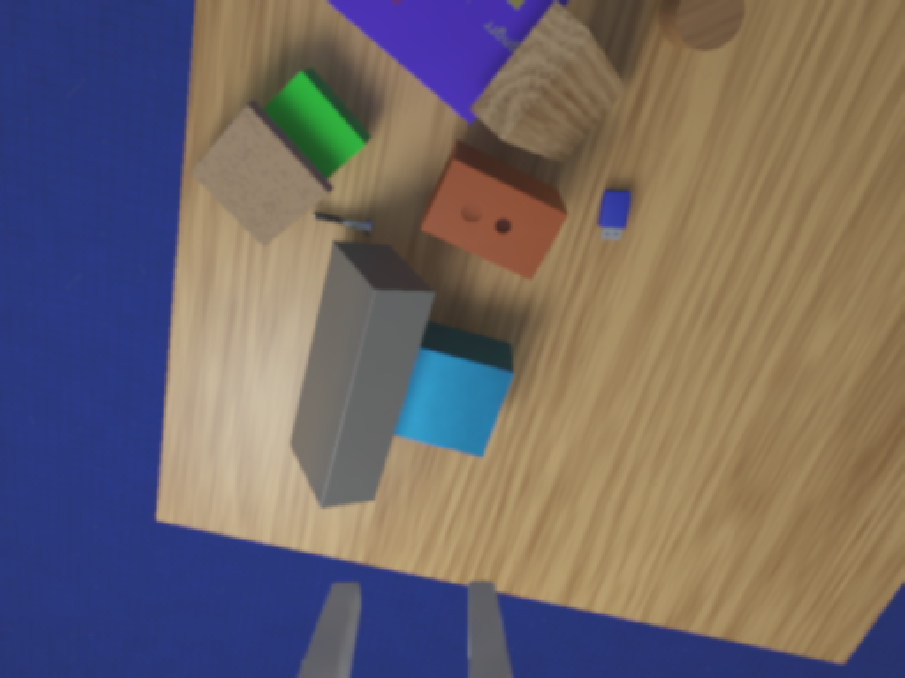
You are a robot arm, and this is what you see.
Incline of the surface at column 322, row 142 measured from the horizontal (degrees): 0
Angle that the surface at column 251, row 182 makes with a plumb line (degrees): 60
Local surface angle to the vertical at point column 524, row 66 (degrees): 66
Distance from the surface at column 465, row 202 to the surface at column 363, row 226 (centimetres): 10
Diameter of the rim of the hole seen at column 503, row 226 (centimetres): 1
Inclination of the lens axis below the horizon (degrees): 64
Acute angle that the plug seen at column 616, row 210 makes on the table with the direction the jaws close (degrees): 86
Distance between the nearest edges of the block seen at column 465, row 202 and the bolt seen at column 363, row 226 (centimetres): 4
